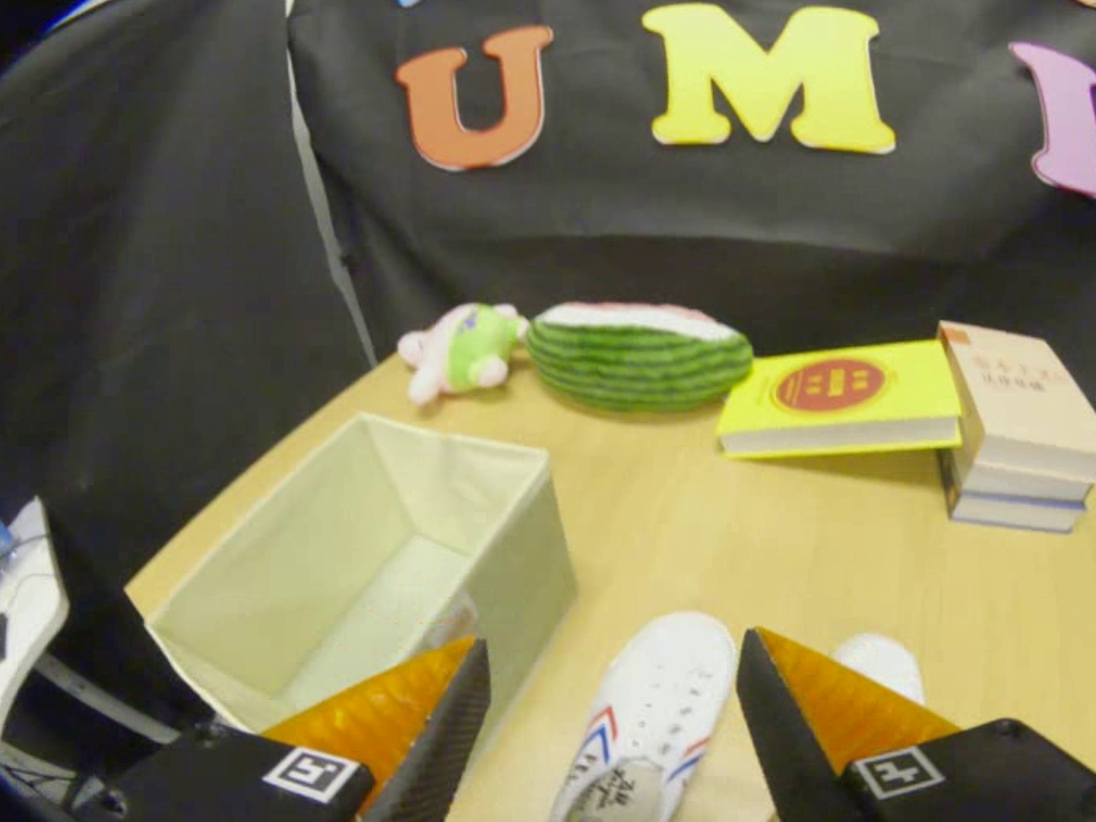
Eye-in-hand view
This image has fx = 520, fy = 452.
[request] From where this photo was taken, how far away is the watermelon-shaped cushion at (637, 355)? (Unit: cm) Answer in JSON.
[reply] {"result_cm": 58.5}
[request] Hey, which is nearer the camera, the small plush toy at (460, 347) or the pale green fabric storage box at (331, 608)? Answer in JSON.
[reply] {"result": "pale green fabric storage box"}
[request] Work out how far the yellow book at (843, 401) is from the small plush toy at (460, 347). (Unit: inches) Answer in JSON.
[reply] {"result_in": 19.7}
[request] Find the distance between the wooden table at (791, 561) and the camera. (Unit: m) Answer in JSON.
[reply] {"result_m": 0.450}
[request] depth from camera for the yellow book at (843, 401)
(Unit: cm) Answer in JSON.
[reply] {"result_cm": 52.1}
